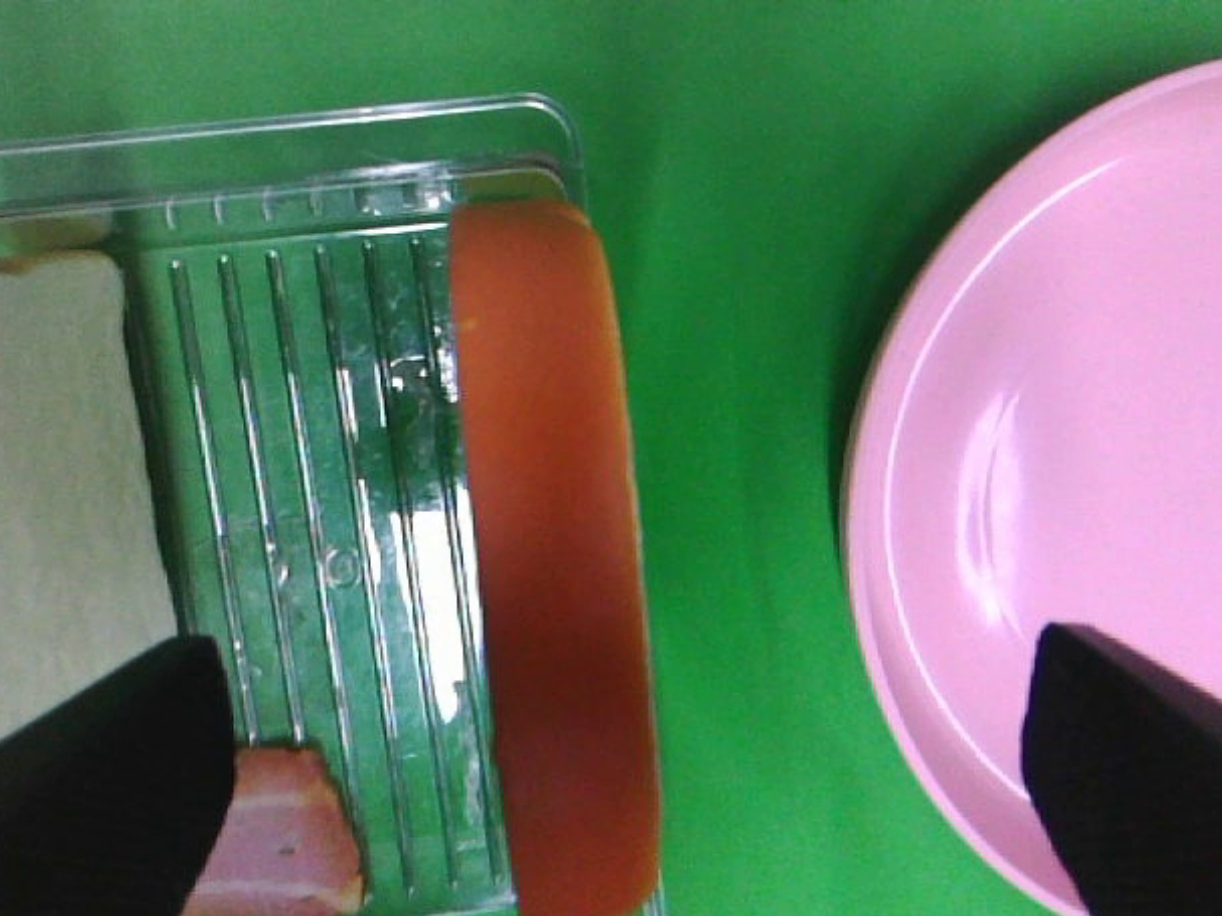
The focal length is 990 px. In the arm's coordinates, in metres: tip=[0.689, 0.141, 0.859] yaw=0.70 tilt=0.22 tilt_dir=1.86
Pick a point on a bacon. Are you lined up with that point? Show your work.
Bacon: at (280, 874)
Spot straight below the gripper: (627, 700)
Offset right in the image ≈ -0.072 m
Offset up in the image ≈ -0.096 m
Image right, in the arm's axes = (cos(yaw), sin(yaw)) = (cos(0.70), sin(0.70)) = (0.765, 0.644)
Image up, in the arm's axes = (-sin(yaw), cos(yaw)) = (-0.644, 0.765)
Move = offset right × image right + offset up × image up = -0.072 × (0.765, 0.644) + (-0.096) × (-0.644, 0.765) = (0.007, -0.120) m
Goal = tip + move = (0.689, 0.141) + (0.007, -0.120) = (0.696, 0.021) m
Length of the move = √(0.007² + (-0.120)²) = 0.120 m
Lined up (within 0.02 m)? 0.120 ≥ 0.02, so no
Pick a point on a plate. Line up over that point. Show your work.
Plate: at (1063, 447)
Spot straight below the gripper: (627, 700)
Offset right in the image ≈ 0.118 m
Offset up in the image ≈ 0.012 m
Image right, in the arm's axes = (cos(yaw), sin(yaw)) = (cos(0.70), sin(0.70)) = (0.765, 0.644)
Image up, in the arm's axes = (-sin(yaw), cos(yaw)) = (-0.644, 0.765)
Move = offset right × image right + offset up × image up = 0.118 × (0.765, 0.644) + 0.012 × (-0.644, 0.765) = (0.083, 0.085) m
Goal = tip + move = (0.689, 0.141) + (0.083, 0.085) = (0.772, 0.226) m
Length of the move = √(0.083² + 0.085²) = 0.119 m
Already lined up (within 0.02 m)? 0.119 ≥ 0.02, so no
